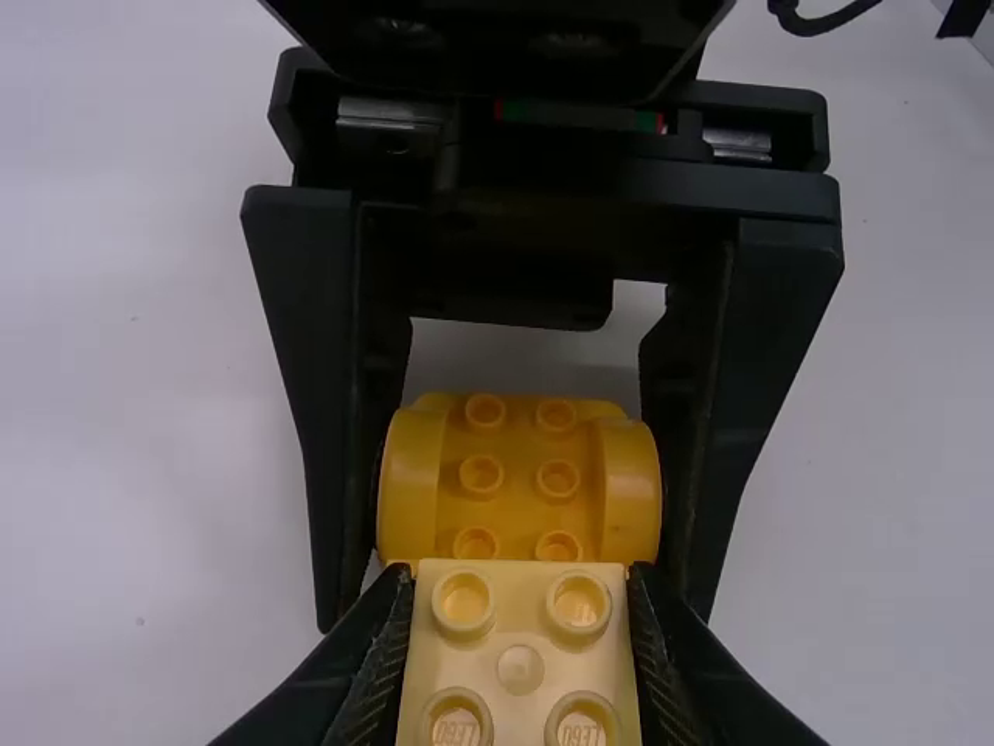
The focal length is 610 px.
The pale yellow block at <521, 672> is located 1.2 centimetres from the end effector's fingertips.
